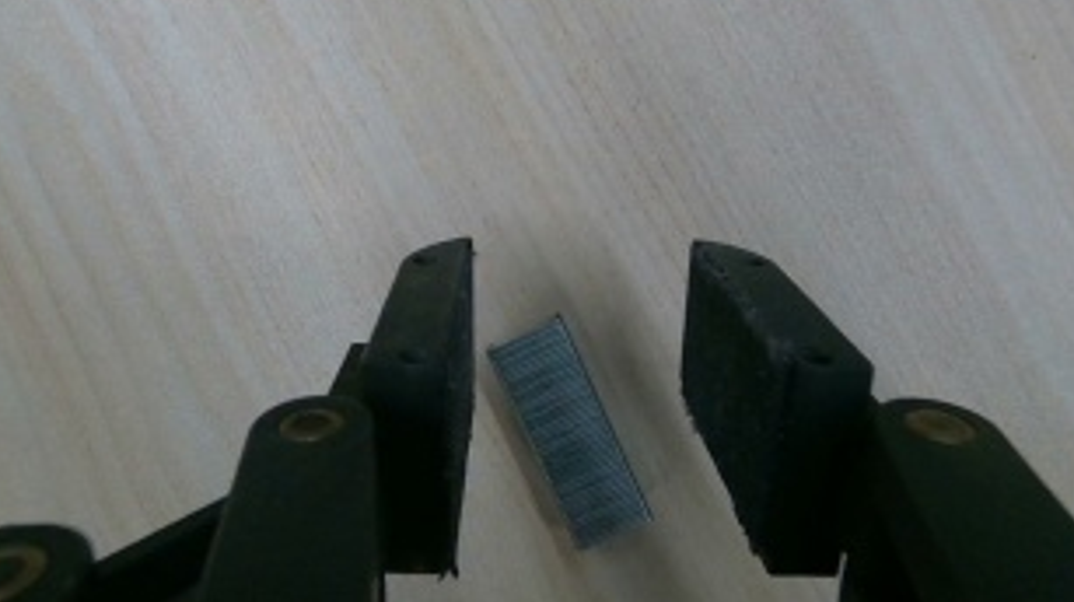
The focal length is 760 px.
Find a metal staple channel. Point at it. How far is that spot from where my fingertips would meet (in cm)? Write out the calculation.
Where the fingertips would meet: at (576, 299), depth ≈ 11.2 cm
Metal staple channel: at (537, 362), depth ≈ 11.4 cm
Ahead = object depth - fingertip depth = 11.4 - 11.2 = 0.2 cm
Right of the fingertips ≈ -0.6 cm
Down from the fingertips ≈ 1.0 cm
Distance = √(ahead² + right² + down²) = √(0.2² + (-0.6)² + 1.0²) = 1.2 cm
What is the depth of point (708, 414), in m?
0.092
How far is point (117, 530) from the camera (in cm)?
12.7
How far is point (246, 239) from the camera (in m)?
0.126
